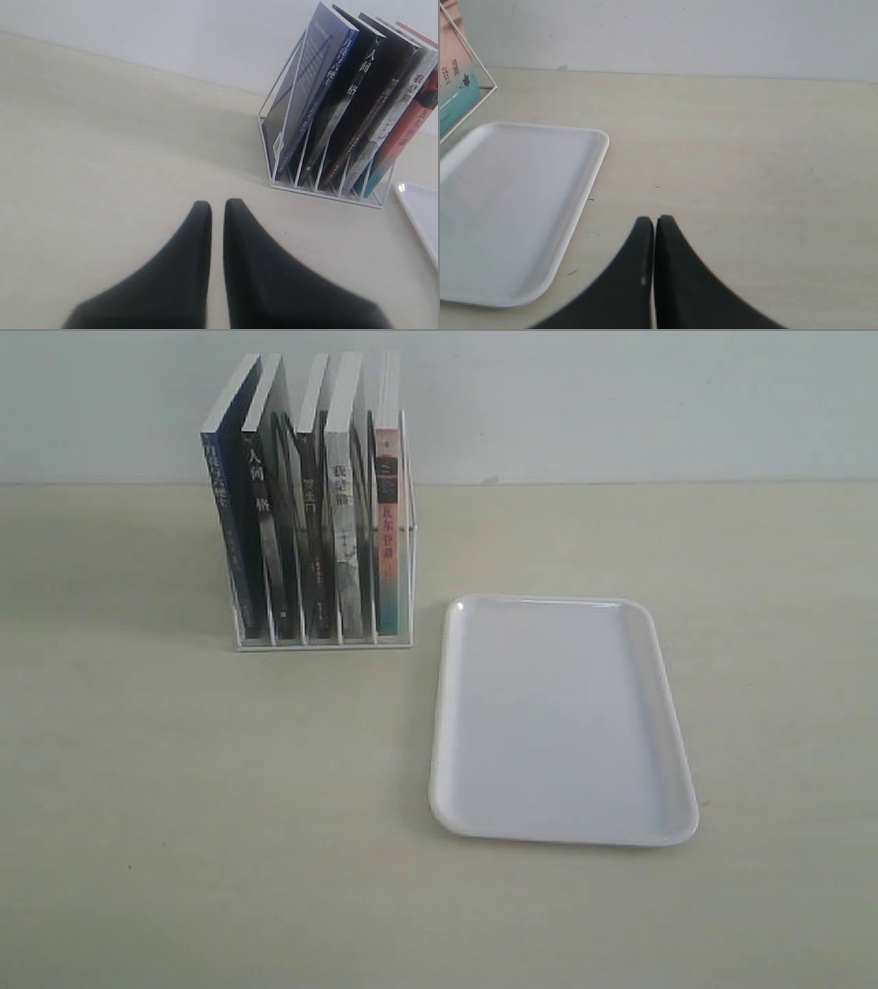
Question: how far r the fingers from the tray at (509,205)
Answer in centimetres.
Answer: 30.0 cm

